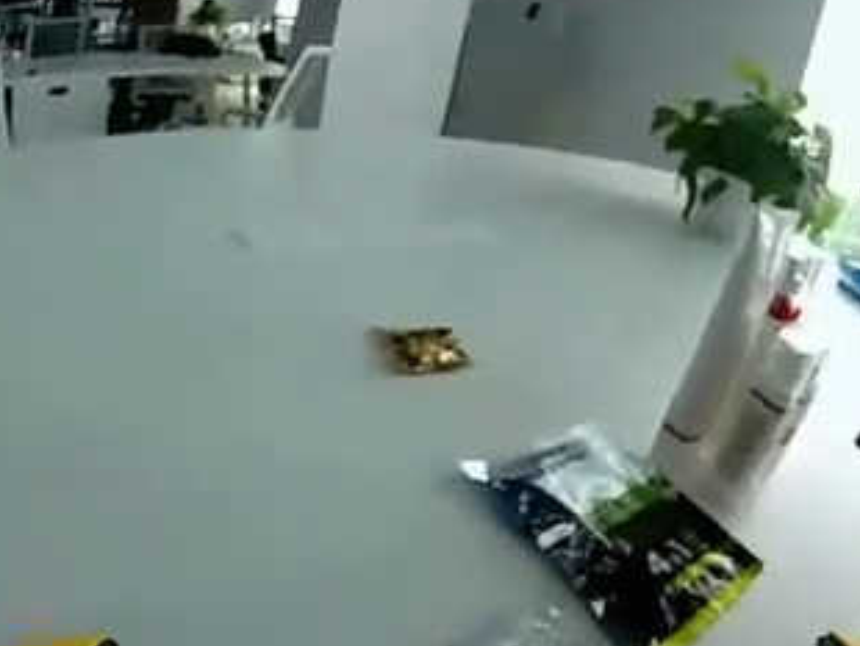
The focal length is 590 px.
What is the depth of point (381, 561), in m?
0.276
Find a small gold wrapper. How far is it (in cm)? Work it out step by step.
Position in the image: (411, 350)
Edge pixels: (381, 350), (464, 350)
Span in the image = 464 - 381 = 83 px
Physical span ≈ 6.5 cm
Depth = focal length × physical span / span in the image = 590 × 6.5 / 83 = 46.2 cm
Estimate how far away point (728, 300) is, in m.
0.313
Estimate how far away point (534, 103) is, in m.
3.227
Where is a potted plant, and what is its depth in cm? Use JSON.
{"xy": [758, 145], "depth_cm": 89.3}
